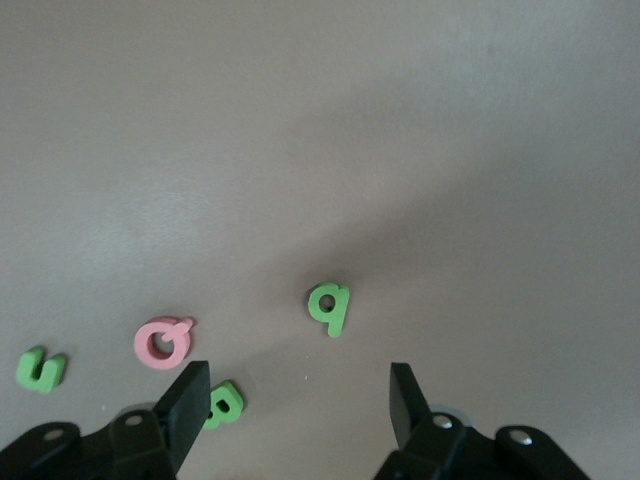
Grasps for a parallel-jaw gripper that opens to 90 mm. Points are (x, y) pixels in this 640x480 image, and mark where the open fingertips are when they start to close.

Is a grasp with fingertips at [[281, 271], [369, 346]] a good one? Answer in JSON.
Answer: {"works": true}

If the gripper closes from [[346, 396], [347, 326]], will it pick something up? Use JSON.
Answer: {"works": false, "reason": "slips"}

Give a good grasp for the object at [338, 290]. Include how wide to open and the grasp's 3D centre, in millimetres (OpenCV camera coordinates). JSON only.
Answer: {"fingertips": [[292, 305], [361, 310]], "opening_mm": 44, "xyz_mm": [2, 41, 247]}

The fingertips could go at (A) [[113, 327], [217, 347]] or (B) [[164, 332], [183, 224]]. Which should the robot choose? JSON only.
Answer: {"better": "A", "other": "finger_hits_object"}

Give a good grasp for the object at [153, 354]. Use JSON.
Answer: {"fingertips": [[129, 313], [199, 365]]}

